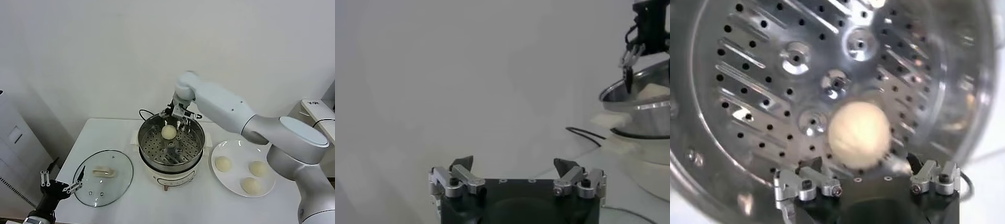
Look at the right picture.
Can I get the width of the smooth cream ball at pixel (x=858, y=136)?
approximately 6.9 cm
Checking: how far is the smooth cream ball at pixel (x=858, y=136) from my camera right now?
approximately 20.9 cm
